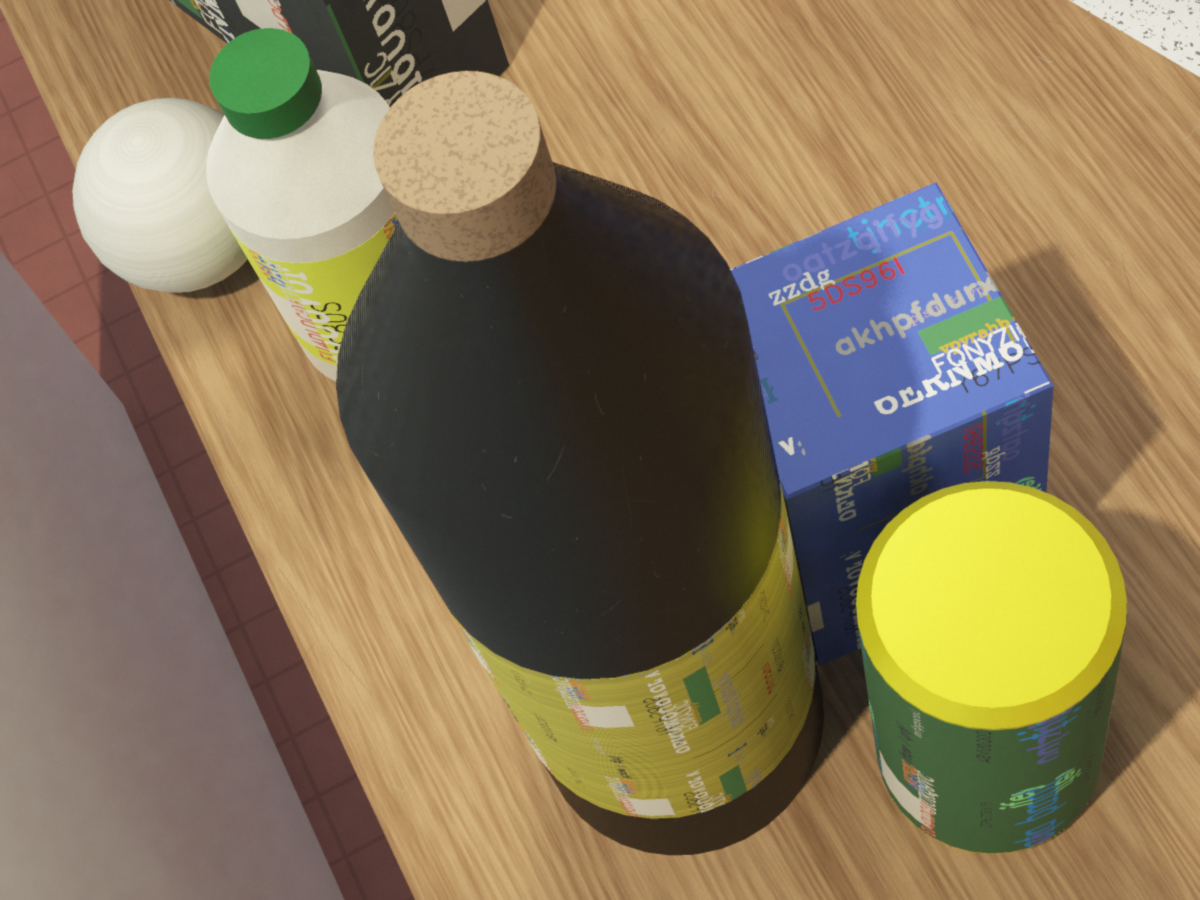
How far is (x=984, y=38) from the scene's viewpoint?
0.732m

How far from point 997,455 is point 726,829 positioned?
0.138 meters

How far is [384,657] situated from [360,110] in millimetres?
173

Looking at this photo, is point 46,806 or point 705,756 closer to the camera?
point 705,756

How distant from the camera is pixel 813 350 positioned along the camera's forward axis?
54.7 cm

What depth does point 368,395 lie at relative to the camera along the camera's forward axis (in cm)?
41.8

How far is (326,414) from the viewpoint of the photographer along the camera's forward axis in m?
0.708

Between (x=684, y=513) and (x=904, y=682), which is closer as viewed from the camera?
(x=684, y=513)

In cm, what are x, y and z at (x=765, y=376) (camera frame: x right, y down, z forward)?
(4.3, -1.9, 54.6)

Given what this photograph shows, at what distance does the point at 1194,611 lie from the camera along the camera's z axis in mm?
628

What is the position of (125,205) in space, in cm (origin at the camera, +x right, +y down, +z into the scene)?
(-15.7, -8.1, 68.7)

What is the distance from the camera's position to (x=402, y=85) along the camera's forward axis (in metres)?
0.718

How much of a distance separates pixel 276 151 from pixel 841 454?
19.5 cm

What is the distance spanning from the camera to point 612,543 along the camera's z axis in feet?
1.377

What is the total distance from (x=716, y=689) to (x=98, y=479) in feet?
2.888

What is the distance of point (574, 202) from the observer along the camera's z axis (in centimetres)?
38.8

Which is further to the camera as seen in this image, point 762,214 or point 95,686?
point 95,686
